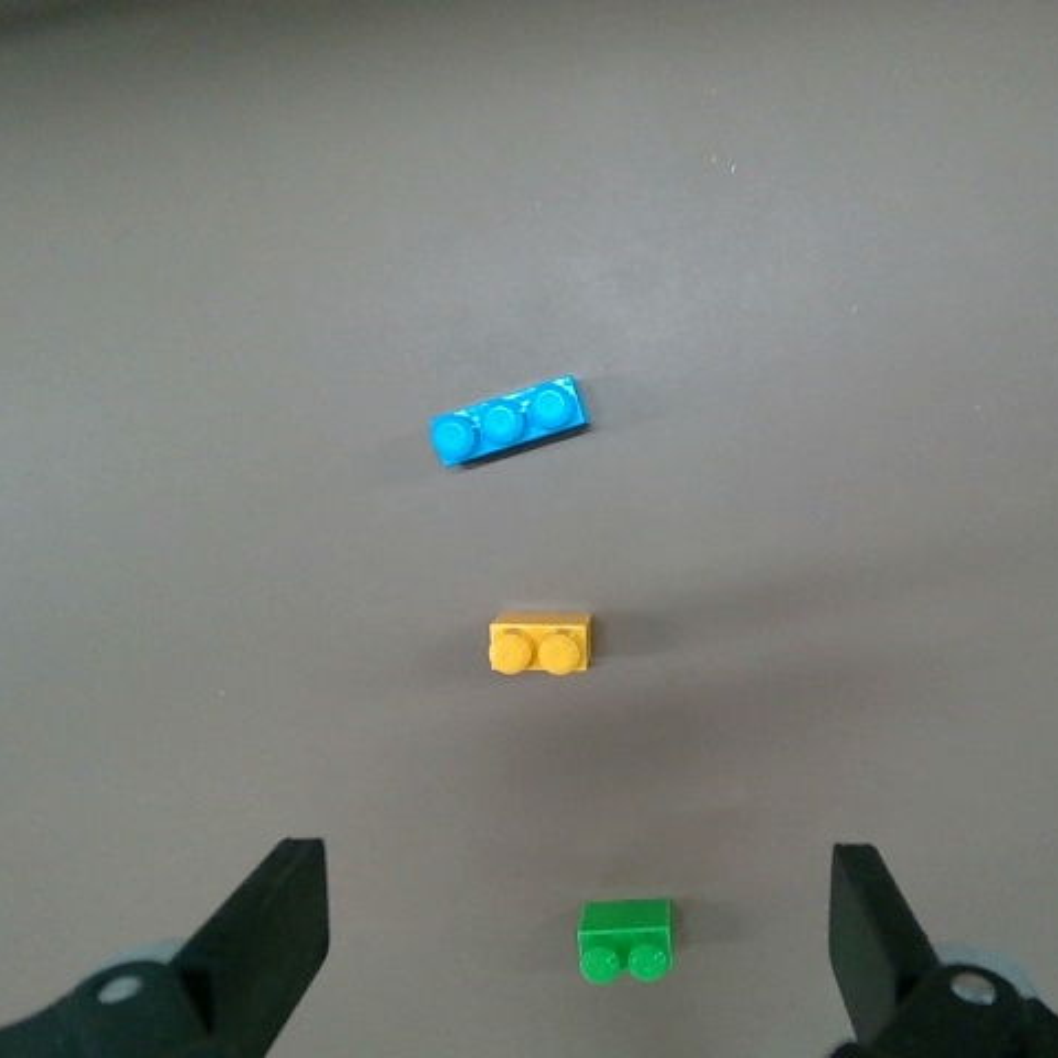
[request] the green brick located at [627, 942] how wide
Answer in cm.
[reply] 6 cm
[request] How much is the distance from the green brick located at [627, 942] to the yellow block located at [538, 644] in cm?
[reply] 21 cm
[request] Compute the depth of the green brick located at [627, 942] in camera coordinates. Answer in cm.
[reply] 57 cm
